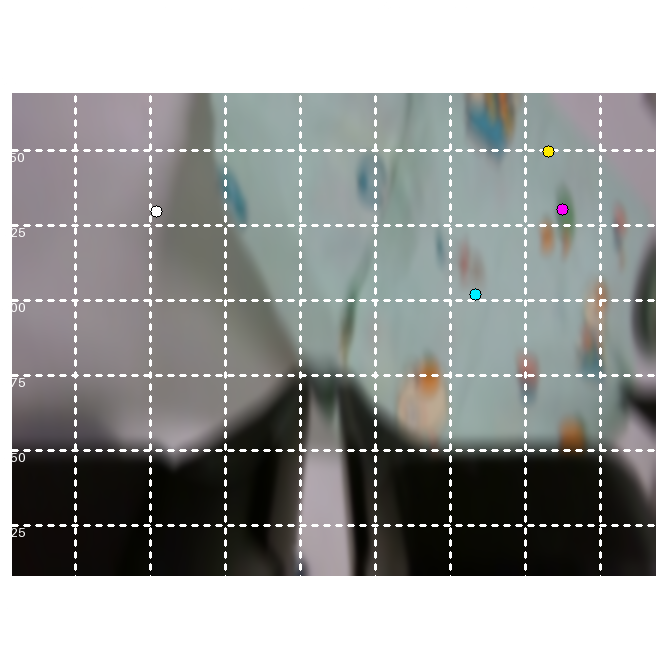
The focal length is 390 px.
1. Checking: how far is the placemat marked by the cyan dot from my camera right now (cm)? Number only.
34.9
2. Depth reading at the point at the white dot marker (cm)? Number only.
20.7
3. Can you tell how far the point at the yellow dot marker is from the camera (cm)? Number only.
38.6
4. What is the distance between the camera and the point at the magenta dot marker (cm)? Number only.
41.0
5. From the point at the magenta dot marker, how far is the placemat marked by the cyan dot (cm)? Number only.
16.2
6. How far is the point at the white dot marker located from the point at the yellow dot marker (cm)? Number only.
37.4
